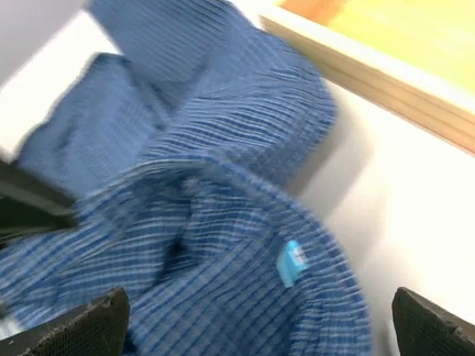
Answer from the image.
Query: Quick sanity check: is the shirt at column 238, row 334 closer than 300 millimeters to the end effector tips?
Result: Yes
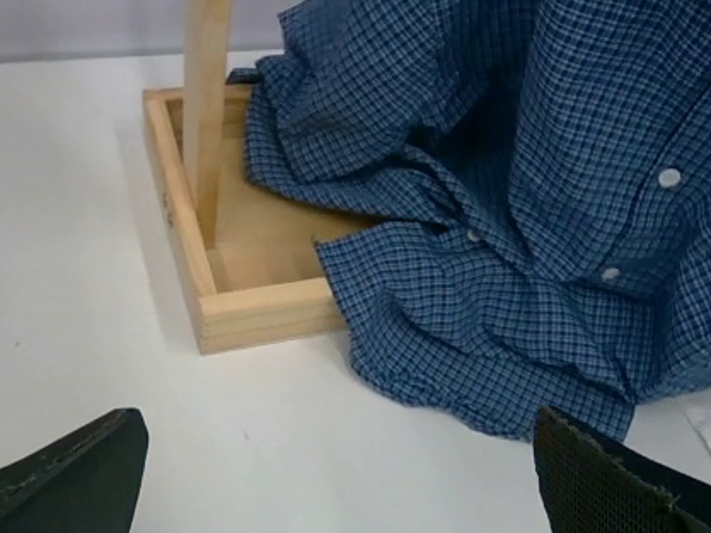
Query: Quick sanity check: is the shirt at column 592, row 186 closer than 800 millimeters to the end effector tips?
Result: Yes
